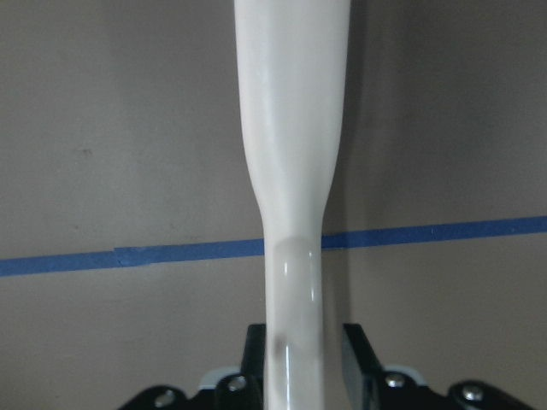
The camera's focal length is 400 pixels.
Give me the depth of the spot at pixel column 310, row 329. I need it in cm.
14
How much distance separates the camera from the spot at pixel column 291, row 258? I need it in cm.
14
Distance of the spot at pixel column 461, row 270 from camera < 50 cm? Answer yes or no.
yes
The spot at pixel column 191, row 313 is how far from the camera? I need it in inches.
9
